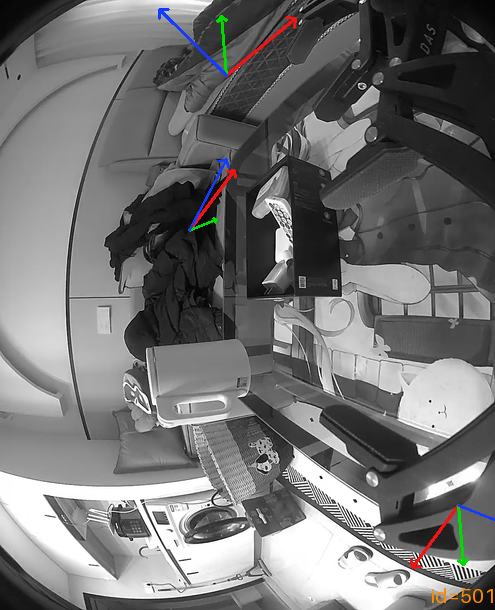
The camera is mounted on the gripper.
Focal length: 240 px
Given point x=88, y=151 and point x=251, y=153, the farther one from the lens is point x=88, y=151.
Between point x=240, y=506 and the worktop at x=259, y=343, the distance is 120 cm.
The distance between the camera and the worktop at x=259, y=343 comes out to 47 cm.
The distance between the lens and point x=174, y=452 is 111 cm.
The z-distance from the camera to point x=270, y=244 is 35 cm.
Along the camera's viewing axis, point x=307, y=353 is 33 cm out.
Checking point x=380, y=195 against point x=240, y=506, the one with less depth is point x=380, y=195.
